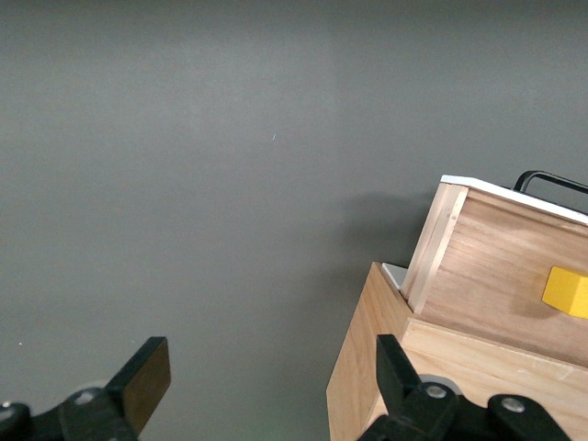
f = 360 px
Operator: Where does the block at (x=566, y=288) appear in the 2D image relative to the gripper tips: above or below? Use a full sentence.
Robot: The block at (x=566, y=288) appears above the gripper tips in the 2D image.
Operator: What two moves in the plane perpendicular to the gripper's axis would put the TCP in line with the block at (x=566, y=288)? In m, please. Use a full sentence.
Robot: The sideways and vertical offset from the gripper's axis to the block at (x=566, y=288) is 0.324 m right and 0.035 m down.
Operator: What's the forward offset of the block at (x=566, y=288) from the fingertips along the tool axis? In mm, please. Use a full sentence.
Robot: For the fingertips to be even with the block at (x=566, y=288), the arm must advance 246 mm.
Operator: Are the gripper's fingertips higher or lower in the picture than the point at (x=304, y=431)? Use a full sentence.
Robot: The gripper's fingertips are higher in the picture.
